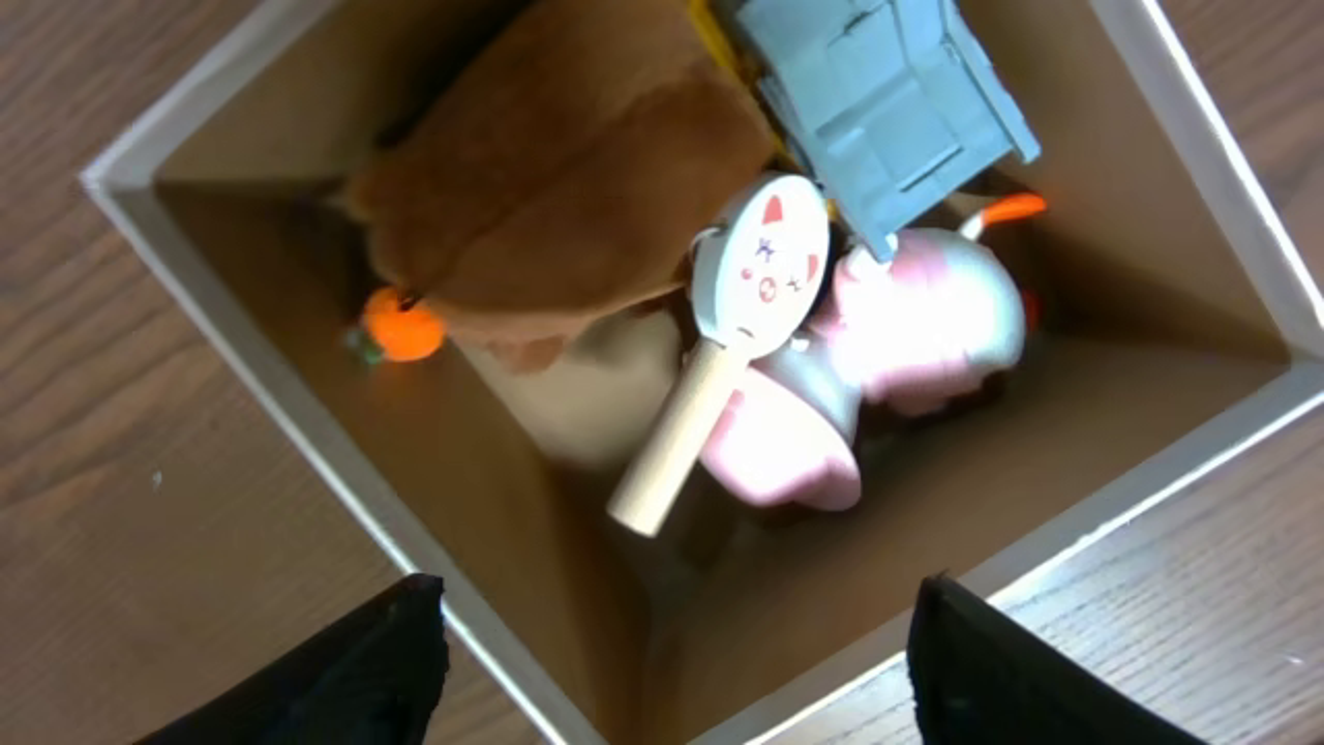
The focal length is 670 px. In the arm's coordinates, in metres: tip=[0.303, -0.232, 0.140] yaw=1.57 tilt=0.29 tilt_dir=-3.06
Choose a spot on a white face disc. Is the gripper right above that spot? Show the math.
White face disc: pixel (725, 340)
Spot straight below the gripper: (672, 453)
Error right in the picture ≈ 0.013 m
Error up in the picture ≈ 0.030 m
Picture right, in the arm's axes = (cos(yaw), sin(yaw)) = (cos(1.57), sin(1.57)) = (0.001, 1.000)
Picture up, in the arm's axes = (-sin(yaw), cos(yaw)) = (-1.000, 0.001)
Move = error right × picture right + error up × picture up = 0.013 × (0.001, 1.000) + 0.030 × (-1.000, 0.001) = (-0.030, 0.013) m
Goal = tip + move = (0.303, -0.232) + (-0.030, 0.013) = (0.273, -0.219) m
Length of the move = √((-0.030)² + 0.013²) = 0.033 m
Lined up (within 0.02 m)? 0.033 ≥ 0.02, so no
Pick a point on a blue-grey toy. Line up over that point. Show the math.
Blue-grey toy: pixel (880, 94)
Spot straight below the gripper: (672, 453)
Error right in the picture ≈ 0.048 m
Error up in the picture ≈ 0.089 m
Picture right, in the arm's axes = (cos(yaw), sin(yaw)) = (cos(1.57), sin(1.57)) = (0.001, 1.000)
Picture up, in the arm's axes = (-sin(yaw), cos(yaw)) = (-1.000, 0.001)
Move = error right × picture right + error up × picture up = 0.048 × (0.001, 1.000) + 0.089 × (-1.000, 0.001) = (-0.089, 0.048) m
Goal = tip + move = (0.303, -0.232) + (-0.089, 0.048) = (0.214, -0.184) m
Length of the move = √((-0.089)² + 0.048²) = 0.101 m
Already lined up (within 0.02 m)? 0.101 ≥ 0.02, so no
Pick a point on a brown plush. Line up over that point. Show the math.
Brown plush: pixel (559, 189)
Spot straight below the gripper: (672, 453)
Error right in the picture ≈ -0.026 m
Error up in the picture ≈ 0.065 m
Picture right, in the arm's axes = (cos(yaw), sin(yaw)) = (cos(1.57), sin(1.57)) = (0.001, 1.000)
Picture up, in the arm's axes = (-sin(yaw), cos(yaw)) = (-1.000, 0.001)
Move = error right × picture right + error up × picture up = -0.026 × (0.001, 1.000) + 0.065 × (-1.000, 0.001) = (-0.065, -0.026) m
Goal = tip + move = (0.303, -0.232) + (-0.065, -0.026) = (0.238, -0.258) m
Length of the move = √((-0.065)² + (-0.026)²) = 0.070 m
Already lined up (within 0.02 m)? 0.070 ≥ 0.02, so no
